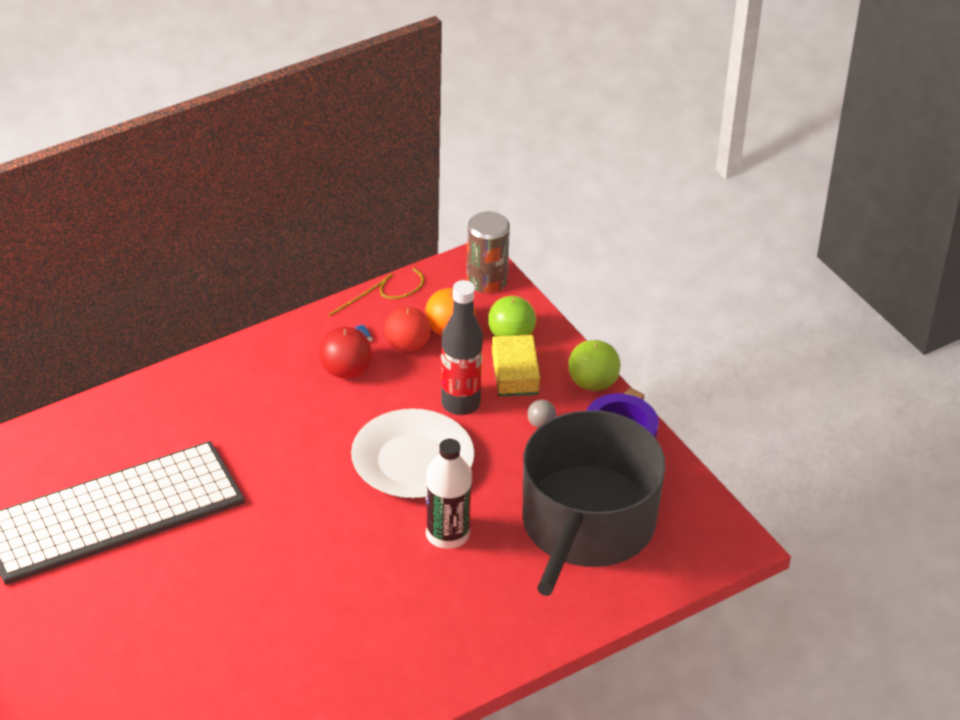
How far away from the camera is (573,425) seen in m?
3.250

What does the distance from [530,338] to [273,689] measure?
2.429 ft

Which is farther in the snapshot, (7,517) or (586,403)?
(586,403)

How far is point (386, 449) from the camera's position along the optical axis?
3.326m

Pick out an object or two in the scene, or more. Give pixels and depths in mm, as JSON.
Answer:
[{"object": "pot", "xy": [590, 490], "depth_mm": 3277}, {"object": "keyboard", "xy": [114, 510], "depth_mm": 3209}]

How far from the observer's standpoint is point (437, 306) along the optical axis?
346.6 cm

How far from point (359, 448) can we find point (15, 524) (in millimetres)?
505

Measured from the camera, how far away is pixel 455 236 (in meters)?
4.802

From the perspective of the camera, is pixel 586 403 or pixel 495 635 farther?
pixel 586 403

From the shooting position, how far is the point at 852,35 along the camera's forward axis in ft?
17.598

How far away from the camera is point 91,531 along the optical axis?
3179 millimetres

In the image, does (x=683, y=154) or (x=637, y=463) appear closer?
(x=637, y=463)

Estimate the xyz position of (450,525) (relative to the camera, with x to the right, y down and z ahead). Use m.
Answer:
(-0.041, 0.232, 3.161)

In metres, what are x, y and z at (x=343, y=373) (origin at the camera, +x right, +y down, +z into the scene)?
(-0.206, 0.020, 3.401)

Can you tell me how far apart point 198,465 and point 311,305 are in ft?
1.290

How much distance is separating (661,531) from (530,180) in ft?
6.022

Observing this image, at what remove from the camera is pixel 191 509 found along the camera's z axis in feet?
10.545

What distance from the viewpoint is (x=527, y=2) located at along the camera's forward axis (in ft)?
17.810
